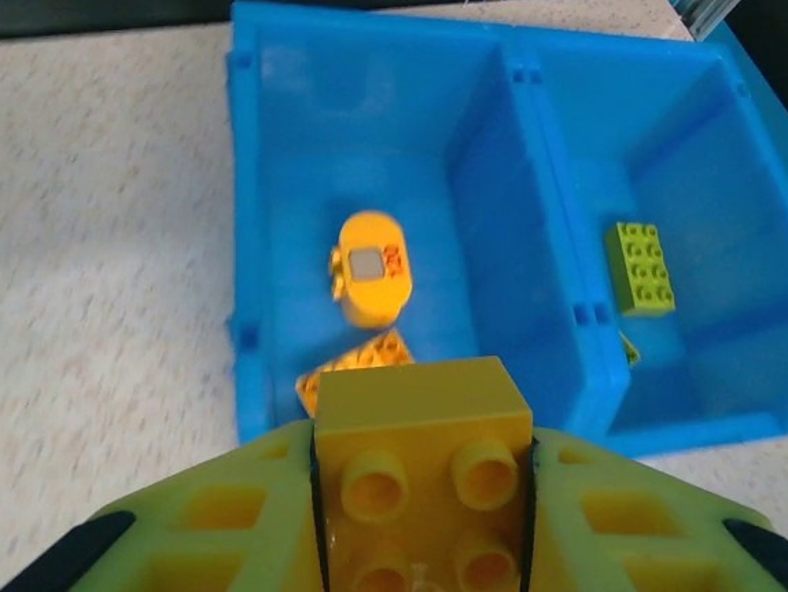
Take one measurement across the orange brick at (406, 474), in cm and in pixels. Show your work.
Actual size ~ 2.9 cm
Edges: (317, 474), (530, 474)
Size in the image = 530 - 317 = 213 px
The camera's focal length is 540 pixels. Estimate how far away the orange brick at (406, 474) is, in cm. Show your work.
Depth = focal length * actual size / size in the image = 540 * 2.9 / 213 = 7.4 cm
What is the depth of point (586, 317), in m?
0.24
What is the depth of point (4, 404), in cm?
26.8
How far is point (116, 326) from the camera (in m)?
0.29
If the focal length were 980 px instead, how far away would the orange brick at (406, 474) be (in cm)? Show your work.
Depth = focal length * actual size / size in the image = 980 * 2.9 / 213 = 13.3 cm
